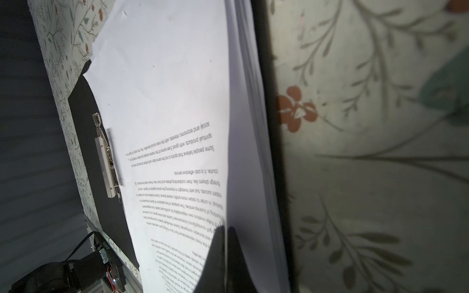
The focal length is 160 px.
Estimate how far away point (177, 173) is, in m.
0.128
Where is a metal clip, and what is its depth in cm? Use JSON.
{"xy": [106, 162], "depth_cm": 19.4}
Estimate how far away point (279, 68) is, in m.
0.071
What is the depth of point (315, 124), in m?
0.067
